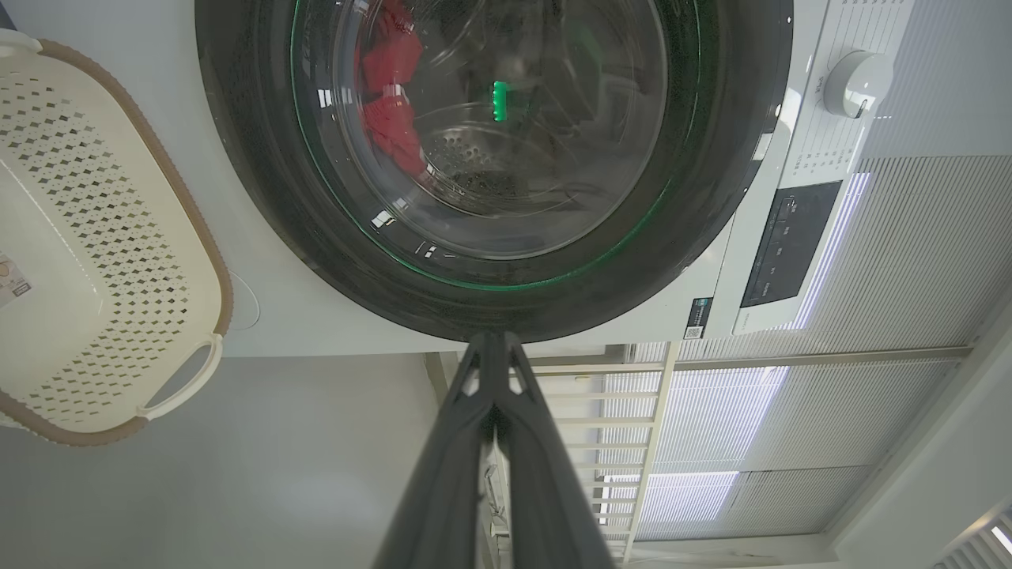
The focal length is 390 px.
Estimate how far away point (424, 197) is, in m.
0.44
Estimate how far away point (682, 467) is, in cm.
209.6
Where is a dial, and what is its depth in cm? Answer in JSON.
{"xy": [858, 82], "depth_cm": 33.7}
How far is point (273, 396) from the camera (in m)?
0.72
